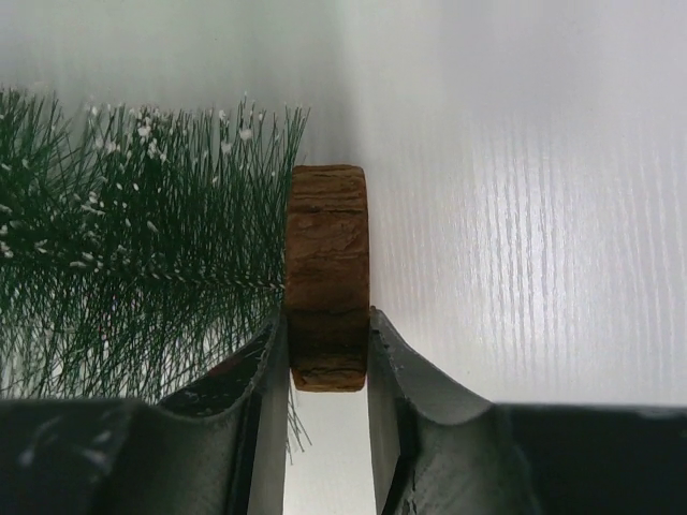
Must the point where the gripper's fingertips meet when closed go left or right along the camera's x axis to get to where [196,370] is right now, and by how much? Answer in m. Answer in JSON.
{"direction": "left", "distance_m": 0.056}

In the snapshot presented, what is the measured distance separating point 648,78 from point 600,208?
0.055m

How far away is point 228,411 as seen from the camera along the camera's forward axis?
0.065 meters

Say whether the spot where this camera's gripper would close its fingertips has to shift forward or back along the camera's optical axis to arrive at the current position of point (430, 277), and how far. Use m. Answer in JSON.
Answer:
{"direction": "forward", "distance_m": 0.051}

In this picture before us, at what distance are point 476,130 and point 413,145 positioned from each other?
2.8cm

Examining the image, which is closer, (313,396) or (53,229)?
(53,229)

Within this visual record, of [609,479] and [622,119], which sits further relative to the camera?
[622,119]

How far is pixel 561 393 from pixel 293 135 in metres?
0.175

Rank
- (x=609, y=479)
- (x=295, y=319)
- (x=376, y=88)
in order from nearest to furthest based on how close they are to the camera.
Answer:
(x=609, y=479), (x=295, y=319), (x=376, y=88)

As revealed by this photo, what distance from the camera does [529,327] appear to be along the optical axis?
0.646 feet

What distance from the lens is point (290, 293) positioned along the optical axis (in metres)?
0.127

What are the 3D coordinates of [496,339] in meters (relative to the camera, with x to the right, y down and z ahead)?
(0.073, 0.037, 0.200)

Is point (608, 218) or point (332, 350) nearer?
point (332, 350)

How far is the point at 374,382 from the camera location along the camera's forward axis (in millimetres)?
109

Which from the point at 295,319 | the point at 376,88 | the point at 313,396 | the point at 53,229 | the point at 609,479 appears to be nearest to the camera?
the point at 609,479

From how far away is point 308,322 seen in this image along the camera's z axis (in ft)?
0.418

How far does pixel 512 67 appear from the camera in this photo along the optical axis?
17.8 centimetres

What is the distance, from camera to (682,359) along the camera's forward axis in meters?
0.189

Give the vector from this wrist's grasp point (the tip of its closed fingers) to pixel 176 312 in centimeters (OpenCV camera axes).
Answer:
(-6.4, 0.1, 2.1)

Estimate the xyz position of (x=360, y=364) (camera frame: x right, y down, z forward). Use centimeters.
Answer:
(0.5, 3.3, 13.3)

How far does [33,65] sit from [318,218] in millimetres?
186

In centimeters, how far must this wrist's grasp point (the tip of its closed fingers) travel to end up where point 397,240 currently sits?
6.5

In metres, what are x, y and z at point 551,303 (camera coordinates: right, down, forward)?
(0.096, 0.019, 0.193)

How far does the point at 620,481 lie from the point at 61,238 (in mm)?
191

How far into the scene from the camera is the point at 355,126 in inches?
7.57

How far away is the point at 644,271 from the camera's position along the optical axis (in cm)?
18.5
